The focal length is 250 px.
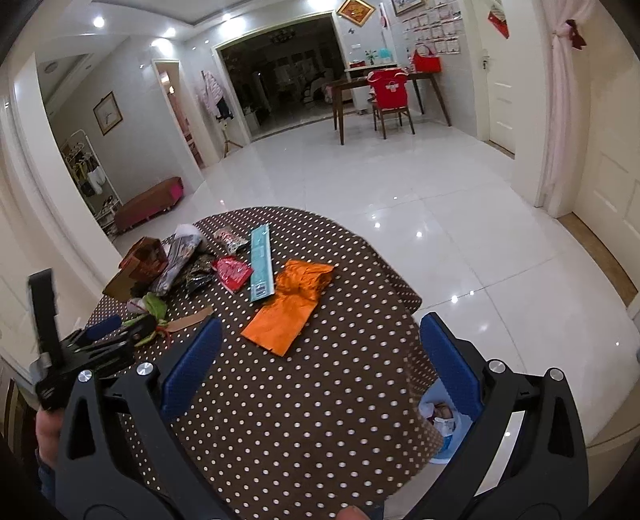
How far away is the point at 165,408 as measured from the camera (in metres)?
0.050

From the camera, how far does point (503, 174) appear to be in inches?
61.09

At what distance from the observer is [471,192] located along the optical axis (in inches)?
58.46

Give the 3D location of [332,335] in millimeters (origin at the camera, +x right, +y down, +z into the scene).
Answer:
(10, 77, 206)

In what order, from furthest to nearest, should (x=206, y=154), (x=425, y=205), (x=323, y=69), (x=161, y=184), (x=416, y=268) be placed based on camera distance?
1. (x=323, y=69)
2. (x=206, y=154)
3. (x=161, y=184)
4. (x=425, y=205)
5. (x=416, y=268)

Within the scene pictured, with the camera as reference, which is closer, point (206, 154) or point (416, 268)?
point (416, 268)

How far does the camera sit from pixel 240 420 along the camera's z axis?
0.527ft

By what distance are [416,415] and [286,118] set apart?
560.7 centimetres

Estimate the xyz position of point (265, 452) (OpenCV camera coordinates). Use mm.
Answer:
(-42, 156, 136)

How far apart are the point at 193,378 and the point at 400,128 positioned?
3.365 meters

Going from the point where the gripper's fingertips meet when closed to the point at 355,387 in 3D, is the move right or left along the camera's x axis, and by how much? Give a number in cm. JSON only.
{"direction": "right", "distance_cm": 2.5}

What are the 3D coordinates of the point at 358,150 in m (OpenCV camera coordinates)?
(0.408, -1.050, 2.527)

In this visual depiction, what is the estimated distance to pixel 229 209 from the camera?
223.2cm

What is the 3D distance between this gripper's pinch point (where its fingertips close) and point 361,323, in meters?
0.090

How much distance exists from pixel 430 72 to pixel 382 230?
247.2 cm

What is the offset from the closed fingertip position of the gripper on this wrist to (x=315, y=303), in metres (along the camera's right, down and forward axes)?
(-0.006, 0.015, 0.099)

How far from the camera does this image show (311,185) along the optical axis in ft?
7.007

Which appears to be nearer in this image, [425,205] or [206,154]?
[425,205]

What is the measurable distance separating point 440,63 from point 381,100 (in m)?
1.038

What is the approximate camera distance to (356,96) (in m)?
3.786

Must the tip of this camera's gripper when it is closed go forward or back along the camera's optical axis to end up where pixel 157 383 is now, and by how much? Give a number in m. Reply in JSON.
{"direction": "back", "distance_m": 0.072}

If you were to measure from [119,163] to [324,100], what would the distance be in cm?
444.0

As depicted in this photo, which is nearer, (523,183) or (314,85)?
(523,183)

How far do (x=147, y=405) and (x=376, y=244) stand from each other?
1.352m

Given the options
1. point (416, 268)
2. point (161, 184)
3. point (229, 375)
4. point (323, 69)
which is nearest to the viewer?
point (229, 375)

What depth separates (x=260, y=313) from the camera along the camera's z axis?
24.1 cm

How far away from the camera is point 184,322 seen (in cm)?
26.3
